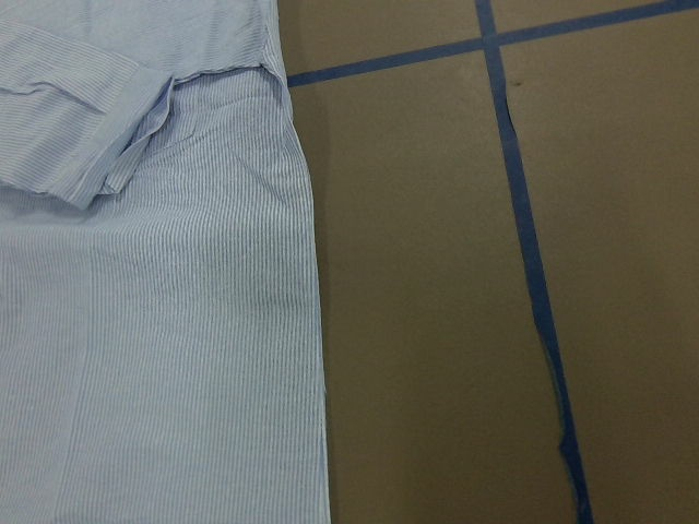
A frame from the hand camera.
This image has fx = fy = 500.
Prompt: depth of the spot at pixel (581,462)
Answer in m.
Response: Around 0.248 m.

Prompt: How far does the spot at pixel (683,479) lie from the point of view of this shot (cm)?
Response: Around 23.7 cm.

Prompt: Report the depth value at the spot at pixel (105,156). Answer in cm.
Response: Around 34.8 cm.

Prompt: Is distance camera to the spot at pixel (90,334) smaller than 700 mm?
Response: Yes.

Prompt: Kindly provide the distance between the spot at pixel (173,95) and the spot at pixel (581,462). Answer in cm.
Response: Around 35.5 cm.

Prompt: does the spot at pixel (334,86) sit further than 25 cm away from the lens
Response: Yes.

